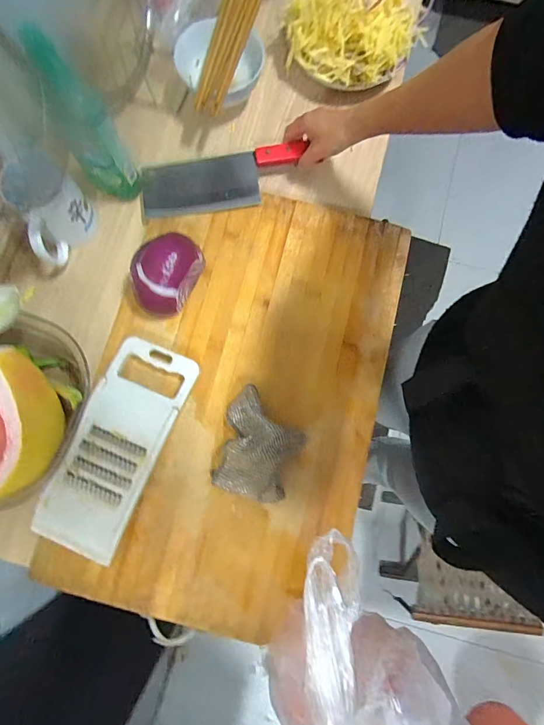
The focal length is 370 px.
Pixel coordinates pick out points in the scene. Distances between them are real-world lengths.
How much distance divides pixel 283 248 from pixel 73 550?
1.511 feet

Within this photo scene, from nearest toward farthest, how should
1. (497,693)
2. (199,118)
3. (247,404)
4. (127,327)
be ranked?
1. (247,404)
2. (127,327)
3. (199,118)
4. (497,693)

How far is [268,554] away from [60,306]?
1.393 ft

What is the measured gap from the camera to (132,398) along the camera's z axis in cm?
45.9

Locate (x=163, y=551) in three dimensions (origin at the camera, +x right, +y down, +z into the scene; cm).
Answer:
(-12.9, 22.6, 44.5)

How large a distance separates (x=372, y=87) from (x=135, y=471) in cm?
64.3

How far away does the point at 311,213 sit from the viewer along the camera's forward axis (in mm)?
526

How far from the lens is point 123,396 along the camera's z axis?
18.05 inches

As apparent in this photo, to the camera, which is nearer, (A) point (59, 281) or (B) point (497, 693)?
(A) point (59, 281)

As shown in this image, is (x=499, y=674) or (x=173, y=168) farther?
(x=499, y=674)

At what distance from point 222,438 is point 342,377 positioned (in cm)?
17.4

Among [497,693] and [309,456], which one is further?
[497,693]

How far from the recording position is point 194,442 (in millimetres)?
470

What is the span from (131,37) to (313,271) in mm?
465

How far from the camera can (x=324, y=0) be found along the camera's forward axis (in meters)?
0.509

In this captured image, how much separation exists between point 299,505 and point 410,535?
86.2 cm

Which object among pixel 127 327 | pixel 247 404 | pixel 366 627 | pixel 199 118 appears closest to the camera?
pixel 366 627

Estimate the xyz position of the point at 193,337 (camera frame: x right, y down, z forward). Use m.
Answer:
(-0.103, -0.033, 0.489)

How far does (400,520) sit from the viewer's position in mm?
1156

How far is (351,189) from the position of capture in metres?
0.574

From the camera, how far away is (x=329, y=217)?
1.726 feet

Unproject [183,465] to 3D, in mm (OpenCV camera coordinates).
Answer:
(-110, 128, 465)

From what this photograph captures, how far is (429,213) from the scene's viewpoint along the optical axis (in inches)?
49.29
